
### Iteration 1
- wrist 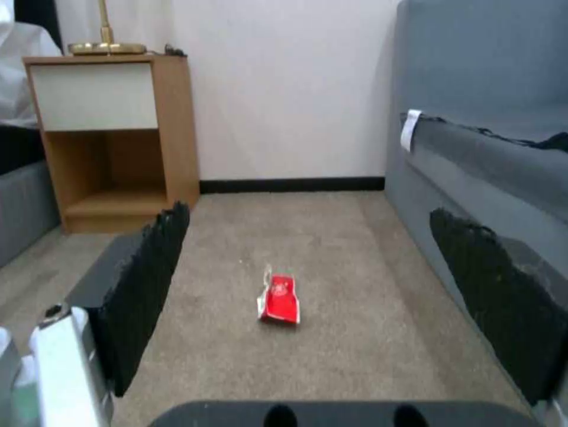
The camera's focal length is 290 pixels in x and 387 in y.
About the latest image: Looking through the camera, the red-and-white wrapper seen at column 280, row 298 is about 66 cm away.

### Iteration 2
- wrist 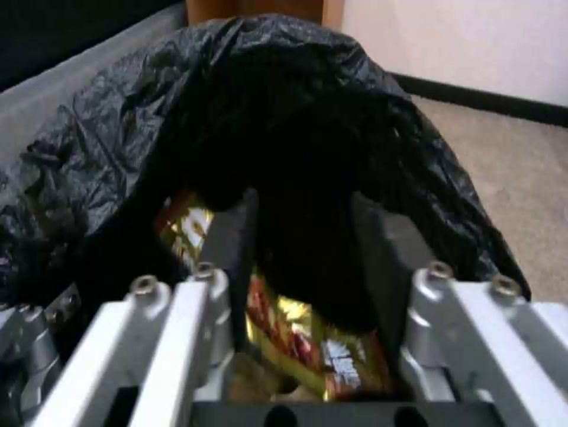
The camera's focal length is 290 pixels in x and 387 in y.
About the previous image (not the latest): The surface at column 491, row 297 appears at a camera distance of 9 cm.
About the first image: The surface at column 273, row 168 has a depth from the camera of 128 cm.
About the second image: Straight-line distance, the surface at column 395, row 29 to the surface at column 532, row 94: 47 cm.
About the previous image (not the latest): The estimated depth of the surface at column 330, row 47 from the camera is 113 cm.
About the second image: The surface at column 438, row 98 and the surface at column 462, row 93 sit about 7 cm from each other.
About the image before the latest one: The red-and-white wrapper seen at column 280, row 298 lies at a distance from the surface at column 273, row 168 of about 69 cm.
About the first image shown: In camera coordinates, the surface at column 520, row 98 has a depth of 96 cm.
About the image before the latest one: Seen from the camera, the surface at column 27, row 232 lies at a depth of 93 cm.
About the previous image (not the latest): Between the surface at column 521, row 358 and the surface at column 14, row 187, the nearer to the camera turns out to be the surface at column 521, row 358.
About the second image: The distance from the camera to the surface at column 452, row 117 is 95 cm.
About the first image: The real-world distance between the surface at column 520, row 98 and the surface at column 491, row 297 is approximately 118 cm.
